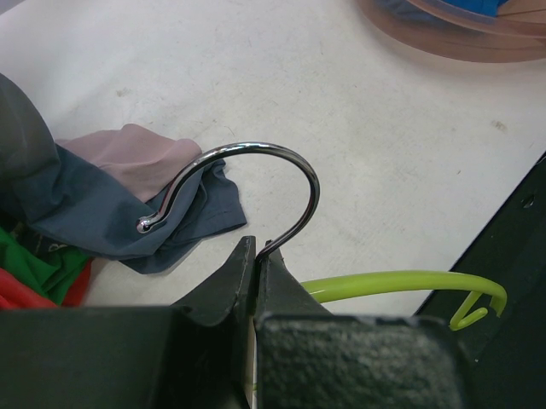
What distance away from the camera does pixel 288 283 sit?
92 millimetres

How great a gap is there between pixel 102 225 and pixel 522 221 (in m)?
0.425

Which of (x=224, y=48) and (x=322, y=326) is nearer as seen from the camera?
(x=322, y=326)

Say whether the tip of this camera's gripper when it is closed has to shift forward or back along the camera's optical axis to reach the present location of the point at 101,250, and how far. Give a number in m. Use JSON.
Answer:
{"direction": "forward", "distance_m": 0.139}

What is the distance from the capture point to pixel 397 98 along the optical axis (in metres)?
0.421

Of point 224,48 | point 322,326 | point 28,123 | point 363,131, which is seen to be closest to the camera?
point 322,326

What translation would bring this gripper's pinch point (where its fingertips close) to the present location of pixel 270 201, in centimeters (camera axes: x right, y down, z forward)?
(0.4, -2.5, 22.8)

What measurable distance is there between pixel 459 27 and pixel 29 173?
44.0 cm

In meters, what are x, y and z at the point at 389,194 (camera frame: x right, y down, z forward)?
(0.132, -0.015, 0.375)

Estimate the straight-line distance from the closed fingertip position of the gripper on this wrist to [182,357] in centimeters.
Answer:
11.0

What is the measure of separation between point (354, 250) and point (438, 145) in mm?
168

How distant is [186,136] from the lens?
413mm

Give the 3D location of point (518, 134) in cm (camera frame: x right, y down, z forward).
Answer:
(29.6, -8.9, 39.7)

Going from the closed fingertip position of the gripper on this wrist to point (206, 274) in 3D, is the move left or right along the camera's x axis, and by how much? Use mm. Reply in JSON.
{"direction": "left", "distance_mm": 62}

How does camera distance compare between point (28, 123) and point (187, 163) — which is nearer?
point (28, 123)

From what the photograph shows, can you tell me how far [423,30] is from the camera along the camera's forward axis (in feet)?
1.277

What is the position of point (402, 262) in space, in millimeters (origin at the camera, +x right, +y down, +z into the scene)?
(136, 57, 348)

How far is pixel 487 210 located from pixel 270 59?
12.81 inches

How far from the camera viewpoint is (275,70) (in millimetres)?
444

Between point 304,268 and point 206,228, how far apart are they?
0.112 m

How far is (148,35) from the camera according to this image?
0.478 meters

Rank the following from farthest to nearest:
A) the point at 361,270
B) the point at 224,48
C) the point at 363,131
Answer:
the point at 224,48 → the point at 363,131 → the point at 361,270

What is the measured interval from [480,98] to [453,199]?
0.150 metres

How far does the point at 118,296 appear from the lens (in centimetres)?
34.6

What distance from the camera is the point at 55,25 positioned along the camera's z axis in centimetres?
49.4

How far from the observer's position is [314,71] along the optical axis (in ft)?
1.447

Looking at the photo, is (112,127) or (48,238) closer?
(48,238)
